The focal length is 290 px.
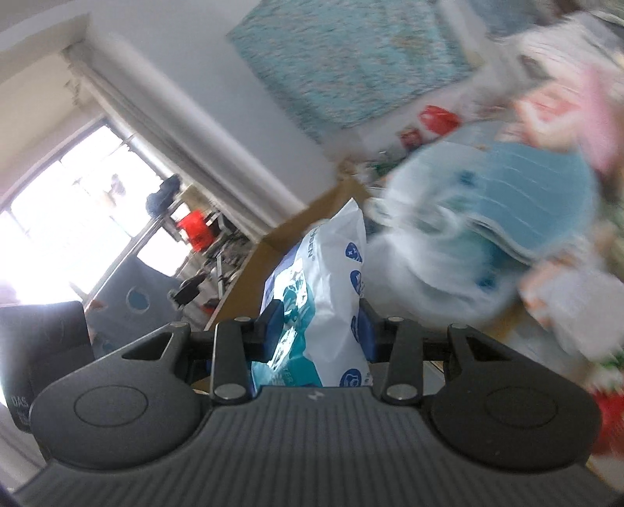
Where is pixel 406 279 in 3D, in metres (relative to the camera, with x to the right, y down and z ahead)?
(0.089, 0.033, 0.280)

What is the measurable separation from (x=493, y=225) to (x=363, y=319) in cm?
17.0

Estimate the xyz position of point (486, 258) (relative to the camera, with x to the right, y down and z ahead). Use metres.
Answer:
(0.153, 0.012, 0.233)

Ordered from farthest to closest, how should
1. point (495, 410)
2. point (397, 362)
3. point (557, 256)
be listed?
1. point (557, 256)
2. point (397, 362)
3. point (495, 410)

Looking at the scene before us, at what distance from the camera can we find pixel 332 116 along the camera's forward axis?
6.040 feet

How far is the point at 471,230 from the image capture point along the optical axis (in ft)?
0.780

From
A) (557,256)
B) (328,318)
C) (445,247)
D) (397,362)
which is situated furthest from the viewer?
(445,247)

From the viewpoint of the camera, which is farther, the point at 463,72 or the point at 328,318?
the point at 463,72

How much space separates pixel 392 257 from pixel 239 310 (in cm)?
32.3

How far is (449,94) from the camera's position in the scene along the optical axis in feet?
4.764

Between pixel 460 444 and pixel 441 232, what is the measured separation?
0.796 feet

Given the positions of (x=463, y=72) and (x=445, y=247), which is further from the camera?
(x=463, y=72)

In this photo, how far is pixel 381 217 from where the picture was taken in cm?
37.6

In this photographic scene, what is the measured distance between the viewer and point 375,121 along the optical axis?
1.759m

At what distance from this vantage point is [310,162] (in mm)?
2043

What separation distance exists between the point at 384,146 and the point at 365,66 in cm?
55.5

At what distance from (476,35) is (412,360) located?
5.964 feet

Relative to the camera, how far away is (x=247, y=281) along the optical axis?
56.1 cm

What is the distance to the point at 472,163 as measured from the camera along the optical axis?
291 mm

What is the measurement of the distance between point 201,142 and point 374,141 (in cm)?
120.8

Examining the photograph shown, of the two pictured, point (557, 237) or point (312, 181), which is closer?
point (557, 237)

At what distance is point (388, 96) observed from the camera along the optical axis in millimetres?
1617

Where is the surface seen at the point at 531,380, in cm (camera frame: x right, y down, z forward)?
(5.4, 3.4, 5.3)
